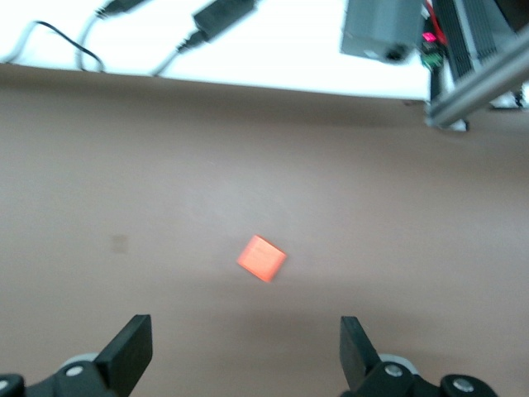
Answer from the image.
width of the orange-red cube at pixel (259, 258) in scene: 5.6 centimeters
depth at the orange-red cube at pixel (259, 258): 46.4 centimeters
